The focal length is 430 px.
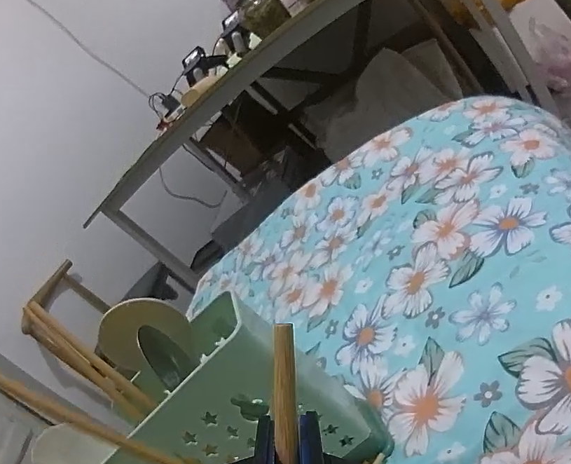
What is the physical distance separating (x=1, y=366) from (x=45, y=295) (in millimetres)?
325

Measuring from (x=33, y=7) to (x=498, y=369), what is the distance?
2933mm

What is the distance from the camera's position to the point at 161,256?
51.47 inches

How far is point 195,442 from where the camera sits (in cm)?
22.6

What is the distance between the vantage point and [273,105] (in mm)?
2121

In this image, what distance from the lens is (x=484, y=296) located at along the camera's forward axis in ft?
0.93

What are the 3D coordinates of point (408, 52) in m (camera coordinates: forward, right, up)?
(1.324, 0.397, 0.621)

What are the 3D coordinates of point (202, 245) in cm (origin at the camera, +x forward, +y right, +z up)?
(216.8, -41.9, -6.3)

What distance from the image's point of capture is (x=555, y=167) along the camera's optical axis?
1.094 ft

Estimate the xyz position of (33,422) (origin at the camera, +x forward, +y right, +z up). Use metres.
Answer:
(1.421, -1.055, -0.726)

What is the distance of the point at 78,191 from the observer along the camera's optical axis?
5.956ft

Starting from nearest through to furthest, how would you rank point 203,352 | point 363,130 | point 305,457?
point 305,457
point 203,352
point 363,130

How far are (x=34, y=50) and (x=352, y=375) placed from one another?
2.49 metres

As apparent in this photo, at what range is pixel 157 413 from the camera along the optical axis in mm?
214

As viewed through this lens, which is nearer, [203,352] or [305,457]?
[305,457]

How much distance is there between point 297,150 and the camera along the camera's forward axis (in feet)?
4.74

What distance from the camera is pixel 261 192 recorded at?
50.38 inches

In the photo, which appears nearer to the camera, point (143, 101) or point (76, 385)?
point (76, 385)

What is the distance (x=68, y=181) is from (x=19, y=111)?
18.65 inches

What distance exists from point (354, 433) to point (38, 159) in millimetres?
1948

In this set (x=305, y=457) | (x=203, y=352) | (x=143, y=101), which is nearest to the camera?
(x=305, y=457)

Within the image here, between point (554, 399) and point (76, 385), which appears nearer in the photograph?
point (554, 399)

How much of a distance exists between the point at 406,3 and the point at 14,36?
6.584 ft
